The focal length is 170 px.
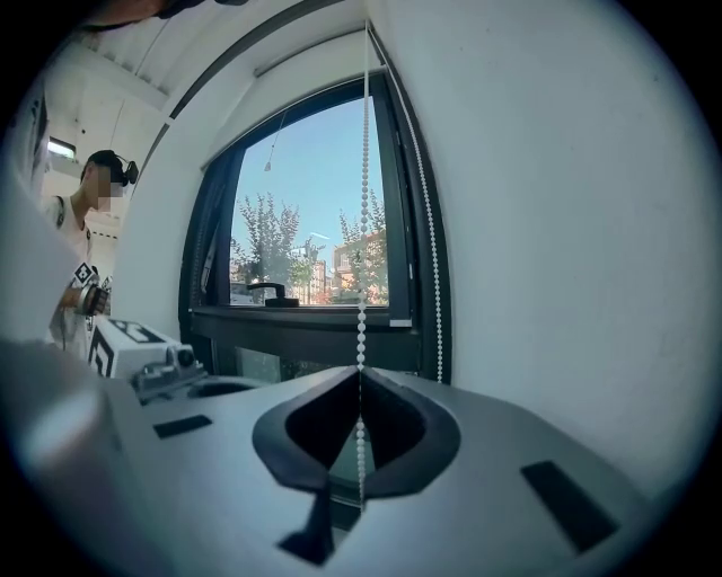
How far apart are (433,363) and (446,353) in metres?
0.020

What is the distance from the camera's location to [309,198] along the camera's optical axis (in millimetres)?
421

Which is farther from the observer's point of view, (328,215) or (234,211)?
(234,211)

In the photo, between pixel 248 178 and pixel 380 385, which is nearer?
pixel 380 385

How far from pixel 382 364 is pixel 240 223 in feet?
2.073

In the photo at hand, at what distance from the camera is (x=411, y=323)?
0.773ft

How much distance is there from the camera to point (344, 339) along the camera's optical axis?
0.279m

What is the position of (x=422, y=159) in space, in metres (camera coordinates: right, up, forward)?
(0.092, 0.191, 0.214)

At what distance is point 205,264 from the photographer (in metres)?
0.496

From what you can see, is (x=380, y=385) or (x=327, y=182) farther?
(x=327, y=182)

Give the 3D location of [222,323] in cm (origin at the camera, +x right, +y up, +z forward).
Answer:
(-36.9, -10.0, 37.6)

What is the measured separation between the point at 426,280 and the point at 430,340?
0.242 feet

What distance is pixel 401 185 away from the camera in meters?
0.259

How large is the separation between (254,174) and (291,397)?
73.3 centimetres

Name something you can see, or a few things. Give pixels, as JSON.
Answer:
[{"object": "roller blind", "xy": [361, 260]}]

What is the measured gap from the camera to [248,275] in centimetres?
50.0

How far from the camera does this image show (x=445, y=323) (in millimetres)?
189

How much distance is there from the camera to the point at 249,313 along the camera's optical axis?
1.108 ft
